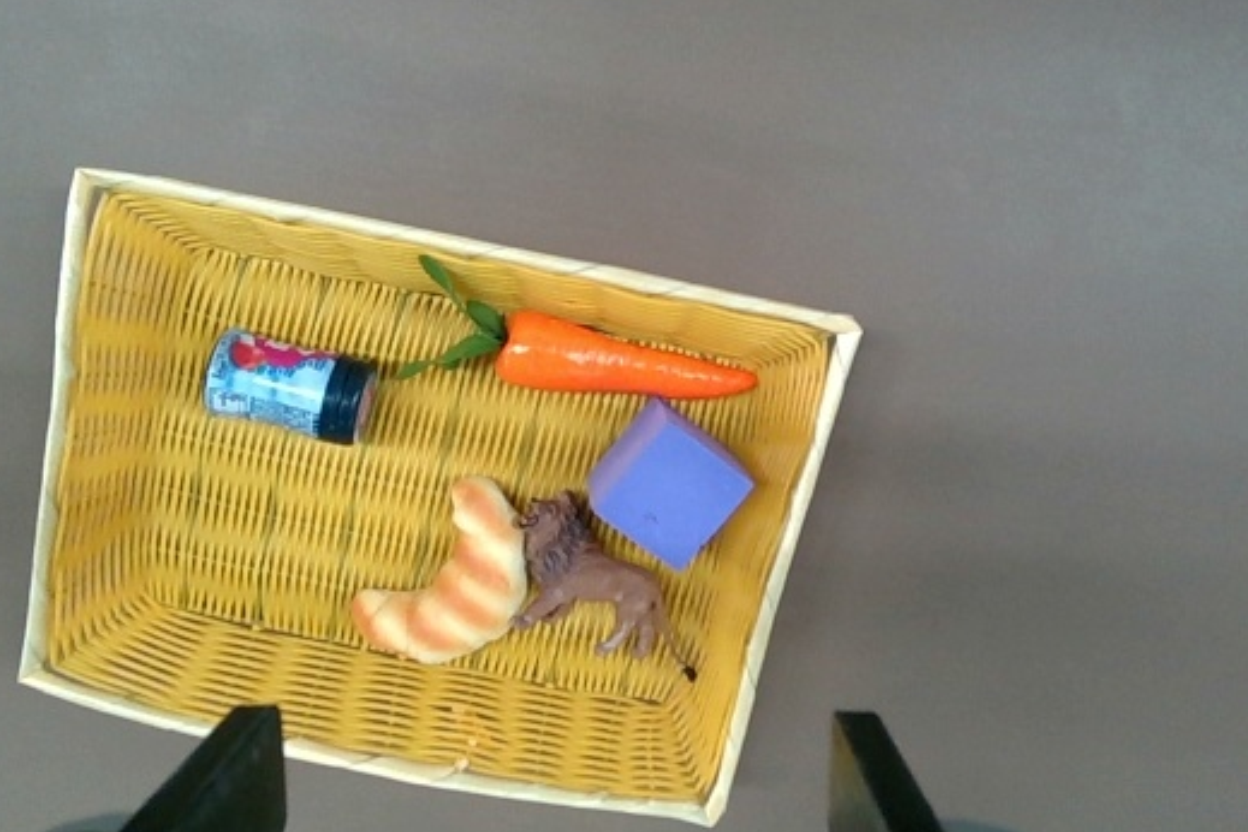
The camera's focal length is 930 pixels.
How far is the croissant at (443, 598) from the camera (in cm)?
54.2
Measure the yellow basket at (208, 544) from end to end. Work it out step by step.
True span ≈ 38.6 cm
Opposite edges: (50, 431), (783, 579)
Apparent span = √((783 - 50)² + (579 - 431)²) = 748 px
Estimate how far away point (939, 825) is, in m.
0.115
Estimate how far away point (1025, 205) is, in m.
0.527
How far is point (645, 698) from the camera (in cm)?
56.7
